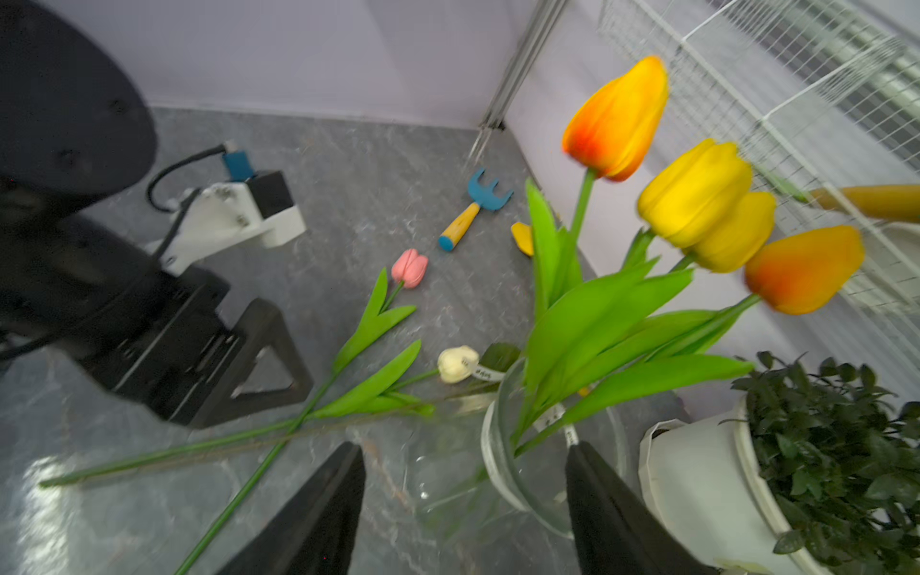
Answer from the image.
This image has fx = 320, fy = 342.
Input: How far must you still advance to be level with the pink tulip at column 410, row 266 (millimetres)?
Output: 298 millimetres.
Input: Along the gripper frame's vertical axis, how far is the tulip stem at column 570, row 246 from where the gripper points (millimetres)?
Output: 26 millimetres up.
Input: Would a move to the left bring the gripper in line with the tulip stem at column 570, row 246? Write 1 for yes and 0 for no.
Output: 0
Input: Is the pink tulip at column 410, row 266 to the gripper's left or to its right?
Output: Left.
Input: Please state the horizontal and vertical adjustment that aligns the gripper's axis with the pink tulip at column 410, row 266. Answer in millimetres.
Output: 67 millimetres to the left, then 75 millimetres down.
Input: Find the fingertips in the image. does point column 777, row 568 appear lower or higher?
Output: Lower.
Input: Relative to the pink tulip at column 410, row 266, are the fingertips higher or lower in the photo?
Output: Lower.
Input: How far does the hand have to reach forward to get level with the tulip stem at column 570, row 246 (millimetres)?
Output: 99 millimetres.
